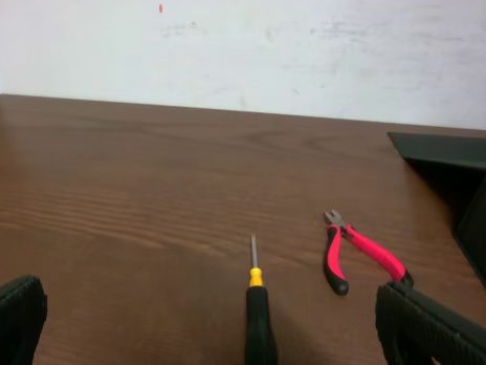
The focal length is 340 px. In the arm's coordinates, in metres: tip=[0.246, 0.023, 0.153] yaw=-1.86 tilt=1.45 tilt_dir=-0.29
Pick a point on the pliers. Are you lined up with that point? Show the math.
Pliers: pixel (340, 229)
Spot straight below the gripper: below the picture
Error right in the picture ≈ 0.135 m
Error up in the picture ≈ 0.205 m
Picture right, in the arm's axes = (cos(yaw), sin(yaw)) = (cos(-1.86), sin(-1.86)) = (-0.285, -0.958)
Picture up, in the arm's axes = (-sin(yaw), cos(yaw)) = (0.958, -0.285)
Move = error right × picture right + error up × picture up = 0.135 × (-0.285, -0.958) + 0.205 × (0.958, -0.285) = (0.158, -0.188) m
New position = tip + move = (0.246, 0.023) + (0.158, -0.188) = (0.404, -0.165) m
Distance to move = √(0.158² + (-0.188)²) = 0.246 m
Lined up (within 0.02 m)? 0.246 ≥ 0.02, so no
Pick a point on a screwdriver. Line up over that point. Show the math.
Screwdriver: pixel (259, 348)
Spot straight below the gripper: below the picture
Error right in the picture ≈ 0.036 m
Error up in the picture ≈ 0.074 m
Picture right, in the arm's axes = (cos(yaw), sin(yaw)) = (cos(-1.86), sin(-1.86)) = (-0.285, -0.958)
Picture up, in the arm's axes = (-sin(yaw), cos(yaw)) = (0.958, -0.285)
Move = error right × picture right + error up × picture up = 0.036 × (-0.285, -0.958) + 0.074 × (0.958, -0.285) = (0.061, -0.056) m
New position = tip + move = (0.246, 0.023) + (0.061, -0.056) = (0.307, -0.033) m
Distance to move = √(0.061² + (-0.056)²) = 0.083 m
Lined up to begin with (within 0.02 m)? 0.083 ≥ 0.02, so no
